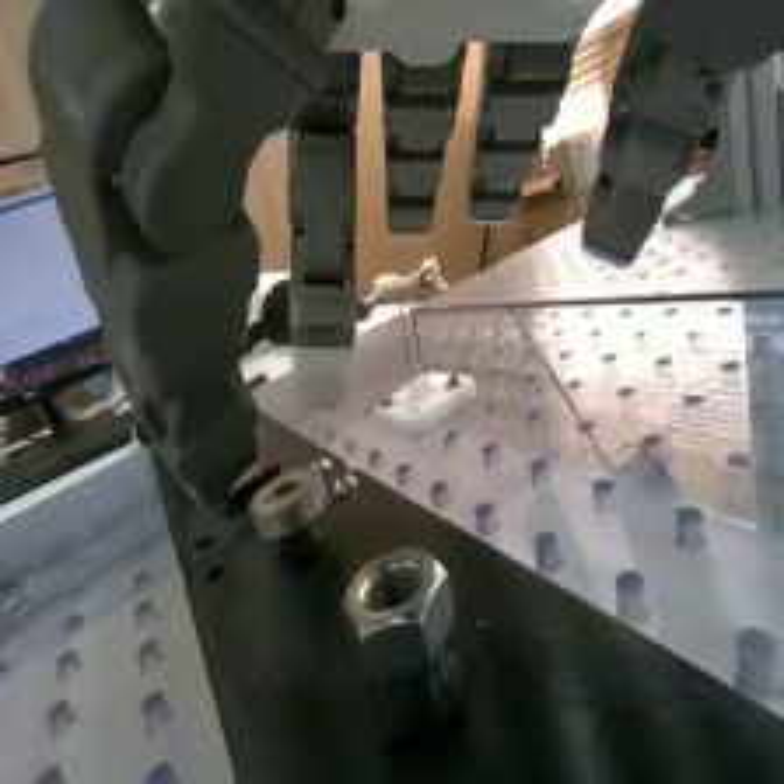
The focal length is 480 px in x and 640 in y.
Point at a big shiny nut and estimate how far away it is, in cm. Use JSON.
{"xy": [397, 621], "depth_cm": 8.2}
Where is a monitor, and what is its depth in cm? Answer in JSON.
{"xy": [50, 334], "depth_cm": 85.0}
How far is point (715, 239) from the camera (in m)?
0.316
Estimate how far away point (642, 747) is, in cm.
7.1
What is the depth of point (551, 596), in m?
0.101
